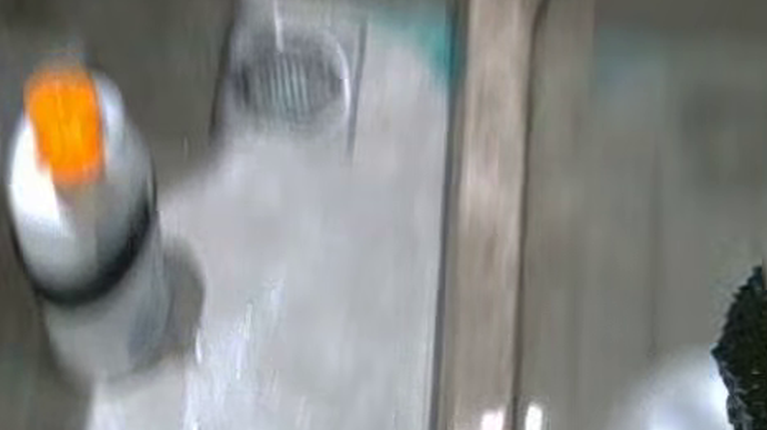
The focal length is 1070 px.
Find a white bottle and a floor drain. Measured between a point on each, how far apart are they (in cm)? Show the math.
White bottle: pixel (76, 155), depth ≈ 43.3 cm
Floor drain: pixel (289, 65), depth ≈ 76.0 cm
Gap in the image plane ≈ 16.4 cm
Depth gap = 76.0 − 43.3 = 32.7 cm
Distance = √(gap in the image plane² + depth gap²) = √(16.4² + 32.7²) = 36.6 cm
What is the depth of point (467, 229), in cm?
67.5
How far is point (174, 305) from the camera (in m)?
0.701
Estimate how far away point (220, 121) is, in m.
0.744
